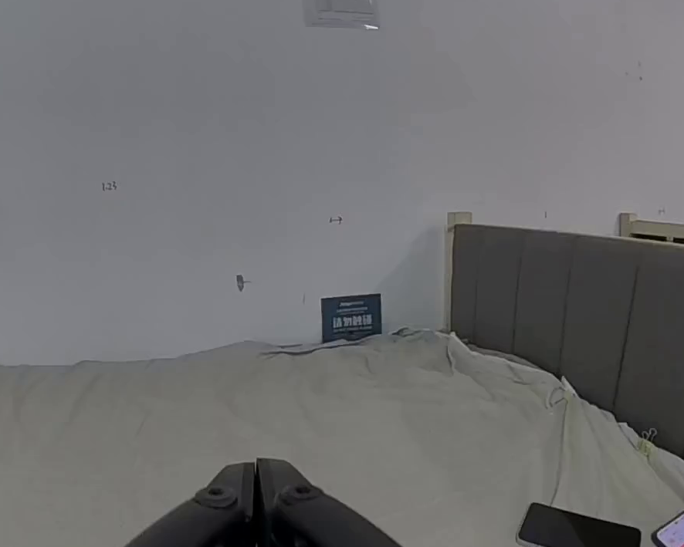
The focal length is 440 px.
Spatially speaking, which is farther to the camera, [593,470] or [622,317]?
[622,317]

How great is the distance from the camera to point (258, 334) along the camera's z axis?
1.19 m

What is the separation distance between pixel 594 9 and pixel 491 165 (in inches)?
34.66

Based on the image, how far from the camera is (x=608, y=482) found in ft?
1.59

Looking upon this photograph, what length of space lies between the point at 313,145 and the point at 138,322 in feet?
2.24

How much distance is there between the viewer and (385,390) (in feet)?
2.71

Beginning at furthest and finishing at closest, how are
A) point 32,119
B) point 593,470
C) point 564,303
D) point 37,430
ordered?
1. point 32,119
2. point 564,303
3. point 37,430
4. point 593,470

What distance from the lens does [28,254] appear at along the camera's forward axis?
98.3 centimetres

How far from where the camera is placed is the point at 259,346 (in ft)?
3.77

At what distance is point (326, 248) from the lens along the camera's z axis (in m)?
1.21

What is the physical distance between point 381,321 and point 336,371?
0.36 metres

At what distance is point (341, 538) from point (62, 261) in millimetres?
1207

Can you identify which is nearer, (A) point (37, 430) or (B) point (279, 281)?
(A) point (37, 430)

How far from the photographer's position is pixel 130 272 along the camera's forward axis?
1.07m

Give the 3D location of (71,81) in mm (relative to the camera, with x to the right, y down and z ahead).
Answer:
(-713, -533, 956)

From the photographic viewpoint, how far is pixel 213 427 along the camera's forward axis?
69.8 cm

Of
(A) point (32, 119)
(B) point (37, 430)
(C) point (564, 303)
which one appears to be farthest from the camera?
(A) point (32, 119)

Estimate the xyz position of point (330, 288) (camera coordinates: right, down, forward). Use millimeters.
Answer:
(-31, 41, 1232)

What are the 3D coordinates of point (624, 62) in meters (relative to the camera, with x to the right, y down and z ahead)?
(1.173, -0.825, 1.422)

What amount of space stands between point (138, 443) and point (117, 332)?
55.2cm

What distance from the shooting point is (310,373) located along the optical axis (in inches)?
37.44

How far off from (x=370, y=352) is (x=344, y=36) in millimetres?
876

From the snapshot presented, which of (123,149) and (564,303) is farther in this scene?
(123,149)
